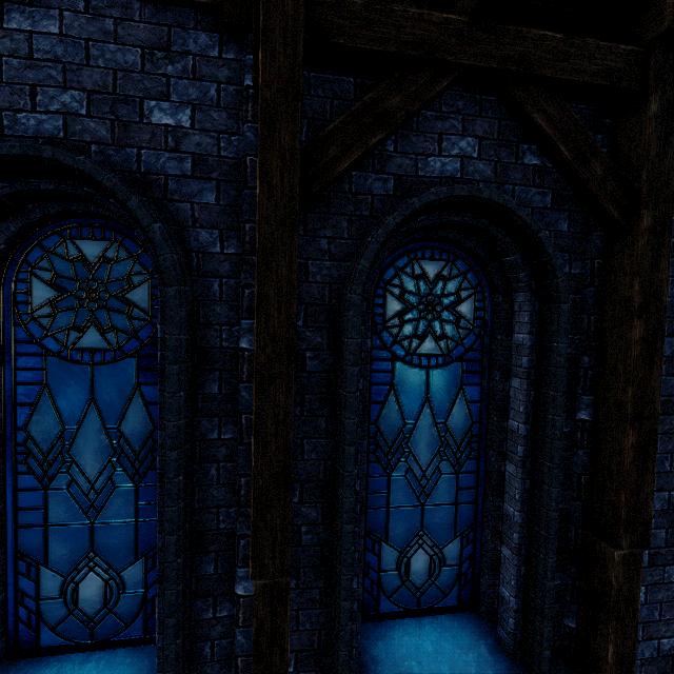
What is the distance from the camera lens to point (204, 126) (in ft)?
8.27

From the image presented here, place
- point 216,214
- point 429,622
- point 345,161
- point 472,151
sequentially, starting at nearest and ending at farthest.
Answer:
point 345,161 → point 216,214 → point 472,151 → point 429,622

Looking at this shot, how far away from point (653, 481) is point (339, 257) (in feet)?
10.3

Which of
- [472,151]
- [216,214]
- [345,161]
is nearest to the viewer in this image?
[345,161]

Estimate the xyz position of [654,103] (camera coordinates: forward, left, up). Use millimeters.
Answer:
(2586, -2436, 1790)

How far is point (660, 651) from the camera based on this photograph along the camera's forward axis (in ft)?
11.0

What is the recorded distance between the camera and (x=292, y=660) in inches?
110

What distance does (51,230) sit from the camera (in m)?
2.76

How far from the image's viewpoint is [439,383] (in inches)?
130

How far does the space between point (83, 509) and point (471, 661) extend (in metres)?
3.67

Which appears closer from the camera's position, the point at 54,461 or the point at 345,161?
the point at 345,161

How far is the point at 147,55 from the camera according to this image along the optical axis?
2.44 meters

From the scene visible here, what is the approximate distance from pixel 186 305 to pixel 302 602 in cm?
258

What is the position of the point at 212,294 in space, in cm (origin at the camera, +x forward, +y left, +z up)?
(258, 96, 33)

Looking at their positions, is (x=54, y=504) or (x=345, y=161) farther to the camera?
(x=54, y=504)

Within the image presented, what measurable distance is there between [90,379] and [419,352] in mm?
2928

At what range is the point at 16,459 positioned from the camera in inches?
110

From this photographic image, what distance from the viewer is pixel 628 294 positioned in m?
2.73

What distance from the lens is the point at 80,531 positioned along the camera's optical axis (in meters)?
2.89

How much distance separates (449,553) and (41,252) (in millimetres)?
4619

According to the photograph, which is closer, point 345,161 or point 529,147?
point 345,161

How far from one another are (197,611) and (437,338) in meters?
3.07

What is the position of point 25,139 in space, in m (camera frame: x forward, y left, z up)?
(2.35, 2.17, 1.38)
